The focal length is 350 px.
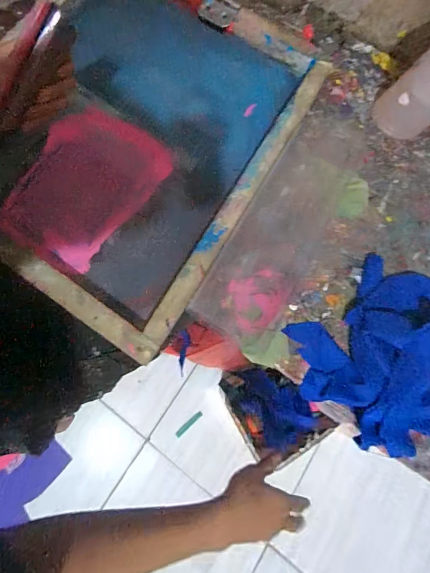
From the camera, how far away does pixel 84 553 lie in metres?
0.43

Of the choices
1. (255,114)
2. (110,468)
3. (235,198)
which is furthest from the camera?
(110,468)

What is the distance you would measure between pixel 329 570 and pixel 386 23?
1257 millimetres

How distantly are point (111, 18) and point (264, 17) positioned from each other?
0.26 meters

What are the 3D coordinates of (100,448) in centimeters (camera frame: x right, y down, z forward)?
(-33.1, 43.1, 103.8)

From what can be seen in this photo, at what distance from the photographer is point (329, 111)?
21.98 inches

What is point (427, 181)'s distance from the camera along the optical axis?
1.928 feet

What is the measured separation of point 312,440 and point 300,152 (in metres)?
0.65

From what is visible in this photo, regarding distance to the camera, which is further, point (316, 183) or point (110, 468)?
point (110, 468)

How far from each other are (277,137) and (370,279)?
239 mm

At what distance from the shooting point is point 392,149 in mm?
581

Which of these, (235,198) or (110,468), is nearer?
(235,198)

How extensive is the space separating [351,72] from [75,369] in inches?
25.87

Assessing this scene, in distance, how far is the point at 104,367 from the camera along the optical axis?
1.758 feet

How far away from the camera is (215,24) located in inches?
20.53

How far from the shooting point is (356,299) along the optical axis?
538 millimetres

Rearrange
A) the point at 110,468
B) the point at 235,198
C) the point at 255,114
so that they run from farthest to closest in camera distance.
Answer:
the point at 110,468 → the point at 255,114 → the point at 235,198

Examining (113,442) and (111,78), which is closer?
(111,78)

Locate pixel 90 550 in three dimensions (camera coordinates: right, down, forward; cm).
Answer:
(-14.6, 28.5, 43.7)

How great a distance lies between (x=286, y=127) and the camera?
1.689 feet

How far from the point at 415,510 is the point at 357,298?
0.88m

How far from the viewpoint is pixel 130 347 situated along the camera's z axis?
434 millimetres

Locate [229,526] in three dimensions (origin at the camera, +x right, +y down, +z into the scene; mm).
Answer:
(7, 282, 504)
